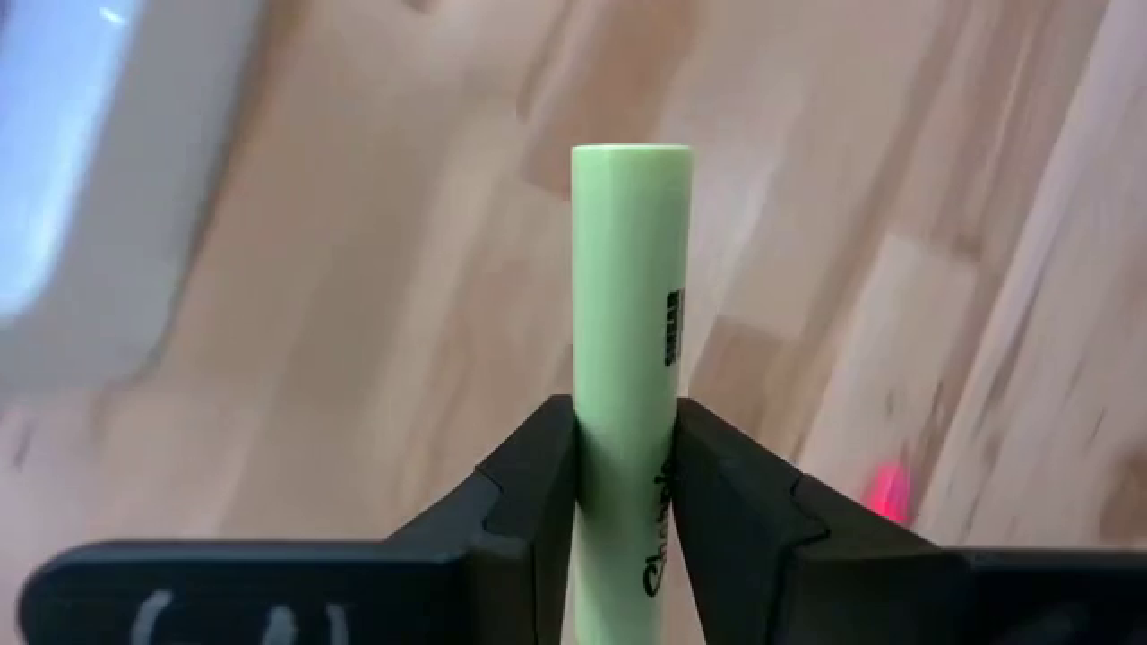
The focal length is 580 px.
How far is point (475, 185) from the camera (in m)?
0.205
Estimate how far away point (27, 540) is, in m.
0.202
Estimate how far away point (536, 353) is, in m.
0.201
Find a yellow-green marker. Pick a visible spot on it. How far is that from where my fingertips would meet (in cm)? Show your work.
Where the fingertips would meet: at (631, 428), depth ≈ 11.0 cm
Yellow-green marker: at (631, 285), depth ≈ 8.1 cm
Forward = object depth − fingertip depth = 8.1 − 11.0 = -2.9 cm
Right of the fingertips ≈ -0.3 cm
Down from the fingertips ≈ -2.5 cm
Straight-line distance = √(forward² + right² + down²) = √((-2.9)² + (-0.3)² + (-2.5)²) = 3.8 cm
